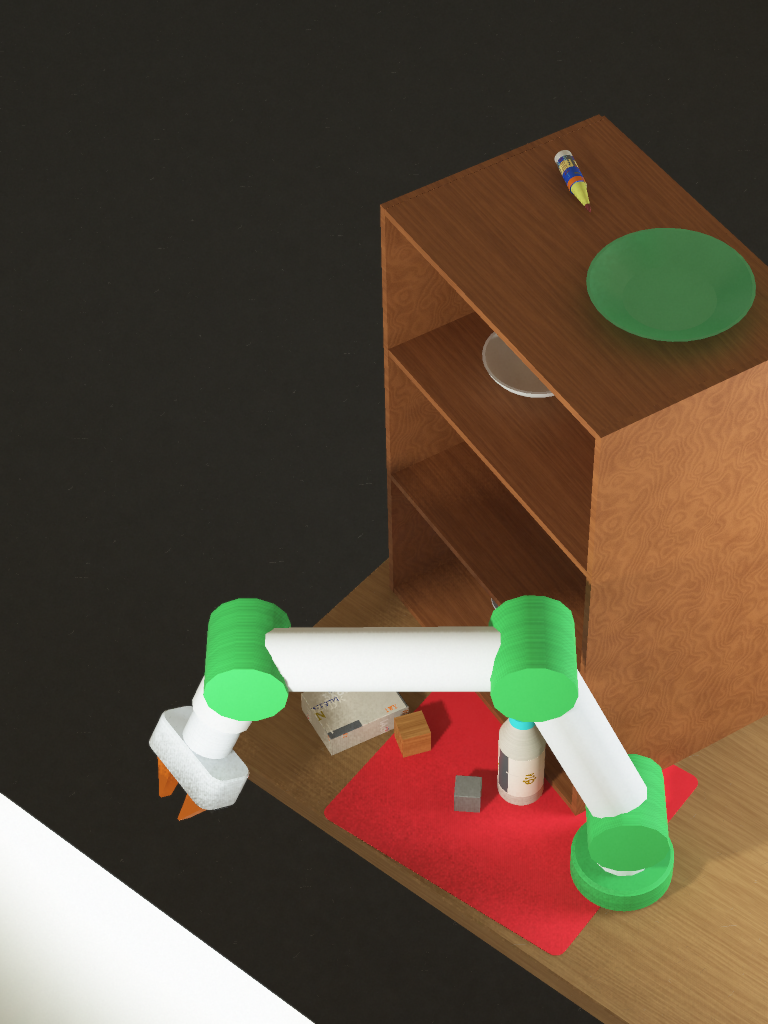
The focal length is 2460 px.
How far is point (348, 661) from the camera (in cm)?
234.1
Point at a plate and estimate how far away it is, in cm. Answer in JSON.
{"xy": [671, 284], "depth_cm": 233.4}
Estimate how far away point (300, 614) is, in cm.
371.3
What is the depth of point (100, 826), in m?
3.46
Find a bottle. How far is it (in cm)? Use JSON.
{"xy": [521, 762], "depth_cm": 258.4}
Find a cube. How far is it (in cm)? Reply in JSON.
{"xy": [412, 733], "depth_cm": 266.9}
